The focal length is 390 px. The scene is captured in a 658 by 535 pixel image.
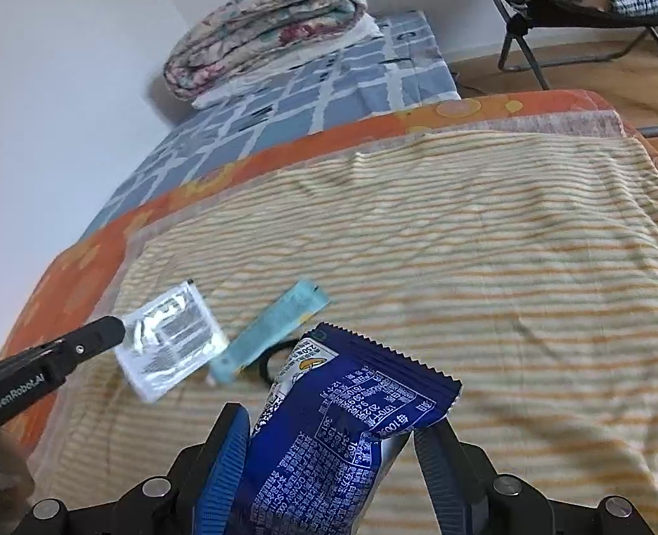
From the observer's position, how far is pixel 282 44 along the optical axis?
111.0 cm

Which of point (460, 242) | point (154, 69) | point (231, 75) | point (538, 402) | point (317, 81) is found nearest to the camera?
point (538, 402)

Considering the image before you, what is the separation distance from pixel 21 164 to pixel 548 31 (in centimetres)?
194.1

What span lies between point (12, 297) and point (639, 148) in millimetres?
1161

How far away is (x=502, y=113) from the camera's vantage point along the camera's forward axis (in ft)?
1.402

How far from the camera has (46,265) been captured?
828mm

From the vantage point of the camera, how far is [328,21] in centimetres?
104.9

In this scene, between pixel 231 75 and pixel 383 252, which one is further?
pixel 231 75

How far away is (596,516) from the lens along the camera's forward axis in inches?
2.18

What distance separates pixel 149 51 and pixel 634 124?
1.668 metres

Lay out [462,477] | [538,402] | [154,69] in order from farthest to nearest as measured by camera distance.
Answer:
[154,69] > [538,402] > [462,477]

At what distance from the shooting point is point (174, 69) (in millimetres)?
1153

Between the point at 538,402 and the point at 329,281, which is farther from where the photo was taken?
the point at 329,281

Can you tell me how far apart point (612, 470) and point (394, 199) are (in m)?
0.273

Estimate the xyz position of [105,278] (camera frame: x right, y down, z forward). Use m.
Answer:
(-0.345, 0.009, 0.538)

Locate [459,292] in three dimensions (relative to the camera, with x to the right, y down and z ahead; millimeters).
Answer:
(85, 15, 246)

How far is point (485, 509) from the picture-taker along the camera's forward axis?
63mm

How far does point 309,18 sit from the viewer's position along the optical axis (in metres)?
1.056

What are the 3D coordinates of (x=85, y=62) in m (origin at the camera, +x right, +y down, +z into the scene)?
(-0.799, -0.706, 0.988)

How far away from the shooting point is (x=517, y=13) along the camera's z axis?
28.38 inches

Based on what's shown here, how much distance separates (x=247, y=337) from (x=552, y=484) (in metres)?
0.221

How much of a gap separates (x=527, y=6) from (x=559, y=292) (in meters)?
0.818

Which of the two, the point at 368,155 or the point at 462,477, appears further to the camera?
the point at 368,155
